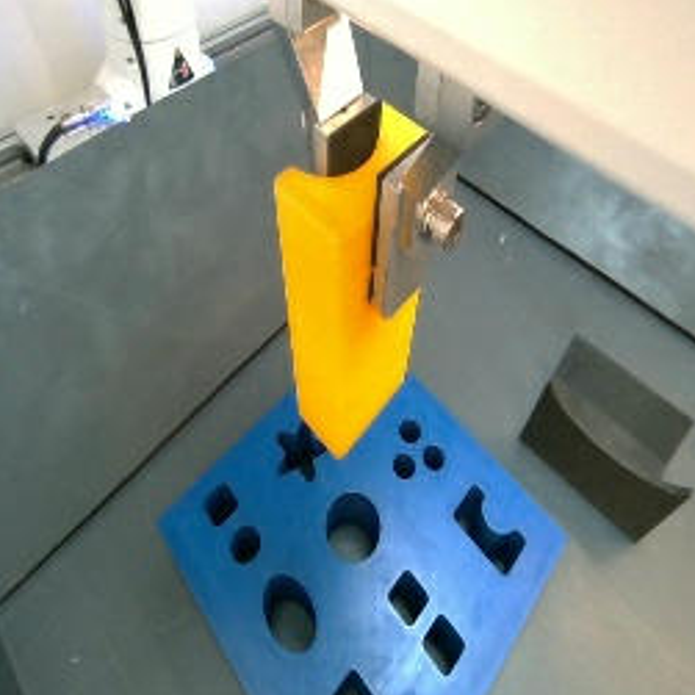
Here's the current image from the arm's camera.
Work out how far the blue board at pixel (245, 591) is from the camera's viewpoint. 31.1 cm
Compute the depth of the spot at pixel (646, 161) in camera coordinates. 6.1 cm
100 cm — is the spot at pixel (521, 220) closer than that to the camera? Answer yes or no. yes
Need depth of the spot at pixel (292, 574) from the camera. 31.8 cm
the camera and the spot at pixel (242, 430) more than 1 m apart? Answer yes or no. no
